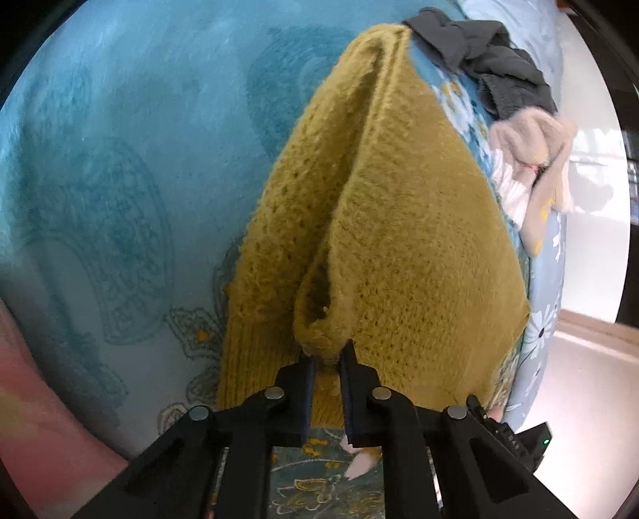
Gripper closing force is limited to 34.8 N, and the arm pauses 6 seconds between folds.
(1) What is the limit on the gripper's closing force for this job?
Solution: The closing force is limited to 34.8 N.
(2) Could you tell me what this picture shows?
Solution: A black gripper is at a folded mustard-yellow knit garment lying on blue patterned fabric, with a dark grey cloth and a fuzzy pale pink item nearby.
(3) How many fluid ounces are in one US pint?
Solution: 16 fluid ounces
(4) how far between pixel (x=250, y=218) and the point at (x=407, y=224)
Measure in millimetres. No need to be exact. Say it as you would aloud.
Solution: ninety-eight millimetres
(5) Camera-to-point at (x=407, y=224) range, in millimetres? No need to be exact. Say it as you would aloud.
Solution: one hundred fifty-two millimetres
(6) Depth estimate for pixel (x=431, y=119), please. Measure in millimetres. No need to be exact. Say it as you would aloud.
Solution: one hundred fifty-six millimetres
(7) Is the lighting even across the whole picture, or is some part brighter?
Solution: Brighter on the right side
